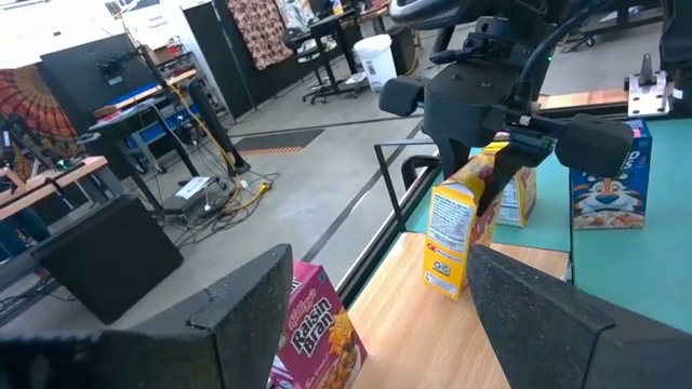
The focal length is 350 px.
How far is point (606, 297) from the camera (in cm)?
35.0
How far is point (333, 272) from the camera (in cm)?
184.0
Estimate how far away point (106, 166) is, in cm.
235.9
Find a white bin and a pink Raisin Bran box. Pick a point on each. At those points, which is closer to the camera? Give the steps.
White bin: pixel (373, 48), depth ≈ 405.9 cm
Pink Raisin Bran box: pixel (320, 356), depth ≈ 27.8 cm
Depths: 27.8 < 405.9
Answer: pink Raisin Bran box
